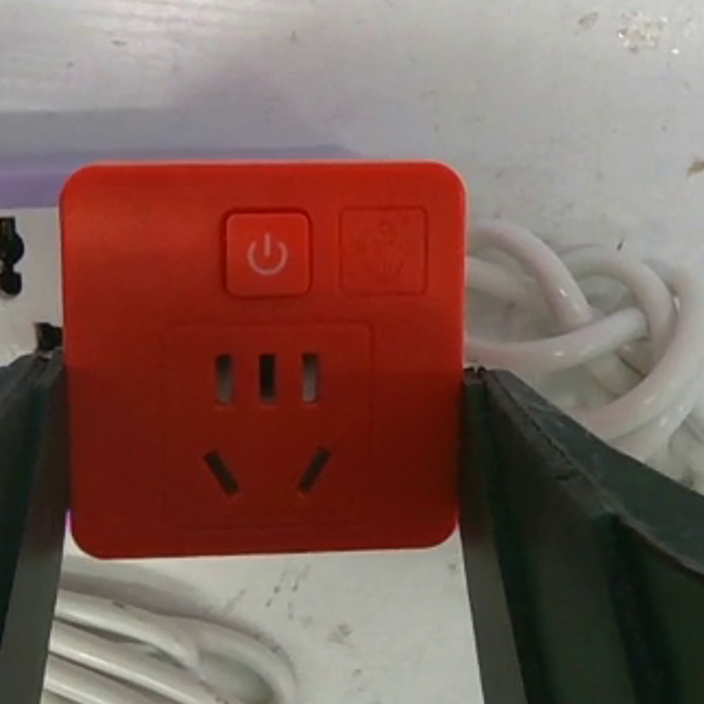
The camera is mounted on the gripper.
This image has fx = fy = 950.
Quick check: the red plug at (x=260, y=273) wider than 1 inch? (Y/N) Y
